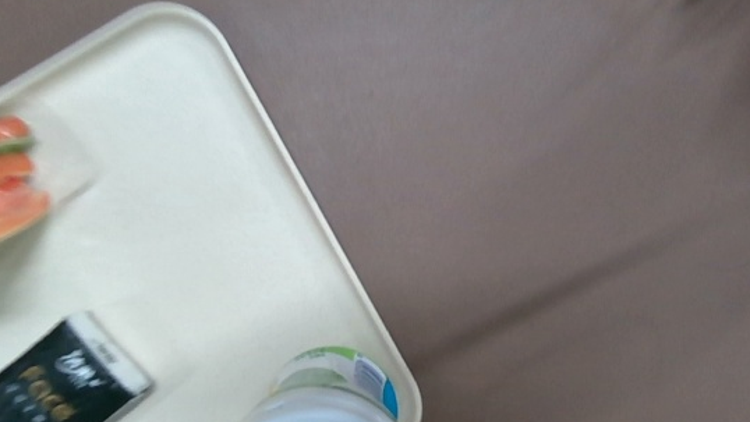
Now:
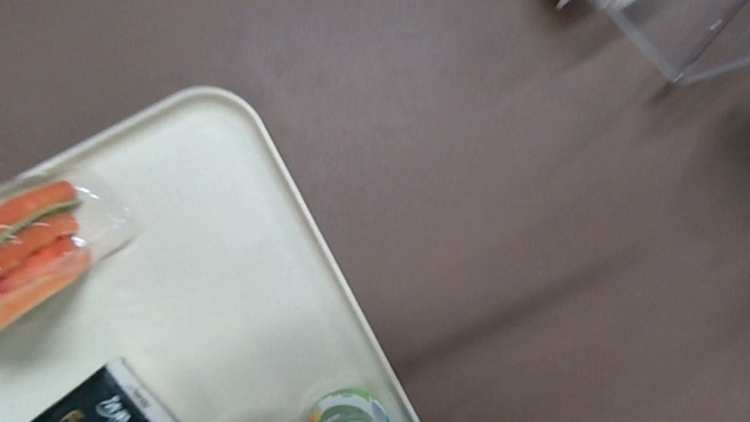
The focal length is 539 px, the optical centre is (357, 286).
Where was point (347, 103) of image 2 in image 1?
[325, 18]
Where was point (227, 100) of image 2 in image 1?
[189, 20]
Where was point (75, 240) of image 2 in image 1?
[29, 181]
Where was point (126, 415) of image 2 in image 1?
[89, 371]
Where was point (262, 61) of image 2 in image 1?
out of view
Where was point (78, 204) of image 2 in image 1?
[31, 141]
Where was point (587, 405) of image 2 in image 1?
[606, 360]
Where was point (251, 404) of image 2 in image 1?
[229, 360]
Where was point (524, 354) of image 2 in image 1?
[533, 303]
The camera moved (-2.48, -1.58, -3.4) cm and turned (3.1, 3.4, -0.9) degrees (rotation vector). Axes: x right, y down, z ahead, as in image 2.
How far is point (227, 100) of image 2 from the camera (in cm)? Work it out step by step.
In image 1: (189, 20)
Lens distortion: small
With the camera's turn undone = (189, 20) rotated by (-3.1, -3.4, 0.9) degrees = (162, 48)
Shift in x = 162 - 227 = -65 px
Pixels from centre = 162 - 357 = -195 px
Depth = (focal length * move right - pixels from centre * move ahead) / shift = (539 * (-2.48) - (-195) * (-3.4)) / (-65) = (-1336.72 - 663) / (-65) = -1999.72 / (-65) = 30.8 cm
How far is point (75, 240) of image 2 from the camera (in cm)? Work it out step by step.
In image 1: (29, 181)
Lens distortion: small
With the camera's turn undone = (29, 181) rotated by (-3.1, -3.4, 0.9) degrees = (-12, 202)
Shift in x = -12 - 75 = -87 px
Pixels from centre = -12 - 357 = -369 px
Depth = (focal length * move right - pixels from centre * move ahead) / shift = (539 * (-2.48) - (-369) * (-3.4)) / (-87) = (-1336.72 - 1254.6) / (-87) = -2591.32 / (-87) = 29.8 cm
